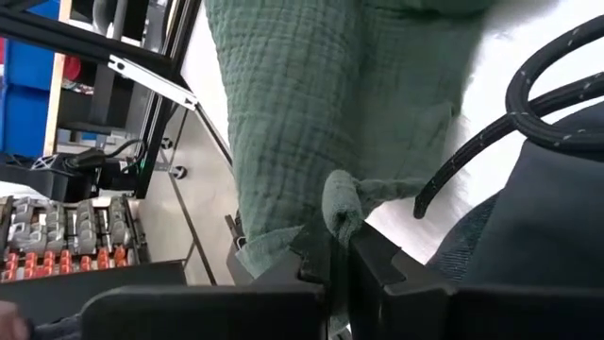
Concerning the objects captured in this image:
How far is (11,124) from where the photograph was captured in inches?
69.38

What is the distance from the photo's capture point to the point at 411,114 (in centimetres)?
18.2

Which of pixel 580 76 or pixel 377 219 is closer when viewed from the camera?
pixel 580 76

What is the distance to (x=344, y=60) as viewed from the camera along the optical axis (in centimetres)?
17.0

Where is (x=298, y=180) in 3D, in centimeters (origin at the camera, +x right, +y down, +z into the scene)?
(-0.3, 0.4, 14.7)

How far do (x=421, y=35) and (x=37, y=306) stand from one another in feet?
8.499

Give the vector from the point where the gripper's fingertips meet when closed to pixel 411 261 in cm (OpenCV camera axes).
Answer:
(1.3, 0.1, -4.1)

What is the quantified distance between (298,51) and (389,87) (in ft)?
0.204

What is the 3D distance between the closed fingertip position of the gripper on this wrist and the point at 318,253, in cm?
3.9

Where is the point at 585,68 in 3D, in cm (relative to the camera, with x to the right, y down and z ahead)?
(12.3, -4.5, 13.3)

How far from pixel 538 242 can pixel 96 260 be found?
3.975 metres

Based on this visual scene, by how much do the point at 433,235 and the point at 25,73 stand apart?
2.272 meters

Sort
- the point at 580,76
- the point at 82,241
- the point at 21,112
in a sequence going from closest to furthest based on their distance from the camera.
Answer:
the point at 580,76 → the point at 21,112 → the point at 82,241

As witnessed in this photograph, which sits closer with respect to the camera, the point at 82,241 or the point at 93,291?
the point at 93,291

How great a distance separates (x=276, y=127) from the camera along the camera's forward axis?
151mm

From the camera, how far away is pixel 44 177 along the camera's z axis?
50.9cm

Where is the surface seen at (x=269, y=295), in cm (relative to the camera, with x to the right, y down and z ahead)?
(-0.4, 1.4, 3.4)

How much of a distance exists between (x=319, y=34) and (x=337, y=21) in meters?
0.014

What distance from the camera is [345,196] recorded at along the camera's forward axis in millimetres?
96

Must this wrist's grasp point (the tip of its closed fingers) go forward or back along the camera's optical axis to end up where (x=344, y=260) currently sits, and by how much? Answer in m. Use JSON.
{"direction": "back", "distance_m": 0.023}

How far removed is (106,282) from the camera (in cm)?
218.5

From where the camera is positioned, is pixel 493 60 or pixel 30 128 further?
pixel 30 128

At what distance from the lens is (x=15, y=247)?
9.781ft

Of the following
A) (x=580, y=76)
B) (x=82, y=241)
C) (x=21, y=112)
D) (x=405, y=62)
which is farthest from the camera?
(x=82, y=241)

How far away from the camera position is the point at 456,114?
174mm

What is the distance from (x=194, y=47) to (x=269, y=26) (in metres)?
0.372

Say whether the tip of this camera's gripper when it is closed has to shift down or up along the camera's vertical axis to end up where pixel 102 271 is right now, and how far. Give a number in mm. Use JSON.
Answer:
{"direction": "down", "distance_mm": 717}
